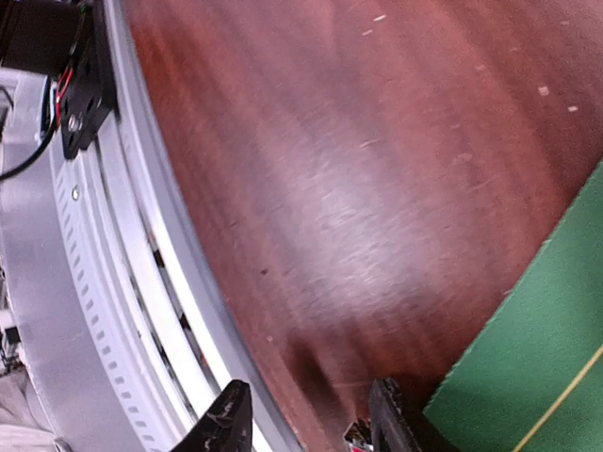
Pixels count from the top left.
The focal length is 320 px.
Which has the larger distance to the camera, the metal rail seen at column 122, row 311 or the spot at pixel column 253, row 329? Farther: the metal rail seen at column 122, row 311
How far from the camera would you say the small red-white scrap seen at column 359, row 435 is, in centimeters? 9.7 centimeters.
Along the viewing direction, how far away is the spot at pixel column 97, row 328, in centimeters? That's 17.6 centimeters.
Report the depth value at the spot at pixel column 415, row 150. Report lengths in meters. Estimated at 0.086 meters.
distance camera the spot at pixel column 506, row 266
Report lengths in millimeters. Somewhere near 75 millimeters.
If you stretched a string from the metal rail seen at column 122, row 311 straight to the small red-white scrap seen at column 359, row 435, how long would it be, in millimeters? 139 millimeters or so.
